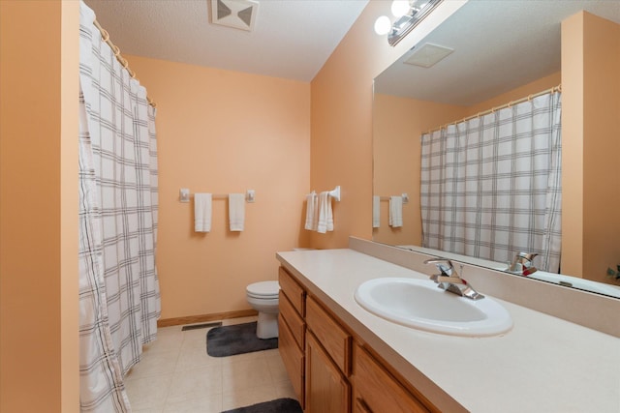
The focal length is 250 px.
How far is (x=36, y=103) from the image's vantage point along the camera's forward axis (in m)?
0.70

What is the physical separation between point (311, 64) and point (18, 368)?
2576 mm

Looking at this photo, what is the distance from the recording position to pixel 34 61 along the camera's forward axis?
27.5 inches

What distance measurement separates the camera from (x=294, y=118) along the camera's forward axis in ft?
8.78

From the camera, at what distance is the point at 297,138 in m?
2.69

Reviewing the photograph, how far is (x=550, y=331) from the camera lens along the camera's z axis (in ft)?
2.06

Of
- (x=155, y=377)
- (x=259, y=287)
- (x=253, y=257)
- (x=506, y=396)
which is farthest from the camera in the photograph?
(x=253, y=257)

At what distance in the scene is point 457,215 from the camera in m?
1.10

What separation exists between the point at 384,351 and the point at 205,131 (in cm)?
239

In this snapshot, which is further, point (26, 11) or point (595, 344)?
point (26, 11)

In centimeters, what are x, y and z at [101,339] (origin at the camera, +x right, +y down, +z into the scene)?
(-91, 58, 110)

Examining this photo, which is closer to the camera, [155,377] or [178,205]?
[155,377]

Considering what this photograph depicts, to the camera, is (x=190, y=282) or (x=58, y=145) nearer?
(x=58, y=145)

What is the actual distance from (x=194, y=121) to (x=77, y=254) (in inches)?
72.0

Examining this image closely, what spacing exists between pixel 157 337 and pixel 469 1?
2902 mm

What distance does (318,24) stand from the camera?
185 cm

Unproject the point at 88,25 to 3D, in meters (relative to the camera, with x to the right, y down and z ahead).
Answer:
(-0.96, -0.79, 1.10)

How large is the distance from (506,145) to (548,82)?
0.21 m

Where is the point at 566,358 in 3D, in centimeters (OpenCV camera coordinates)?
(52, 31, 52)

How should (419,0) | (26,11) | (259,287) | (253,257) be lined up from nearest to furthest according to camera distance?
1. (26,11)
2. (419,0)
3. (259,287)
4. (253,257)

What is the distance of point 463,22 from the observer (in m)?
1.06

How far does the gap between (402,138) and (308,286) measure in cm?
95

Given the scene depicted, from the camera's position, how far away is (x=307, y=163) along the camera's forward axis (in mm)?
2730
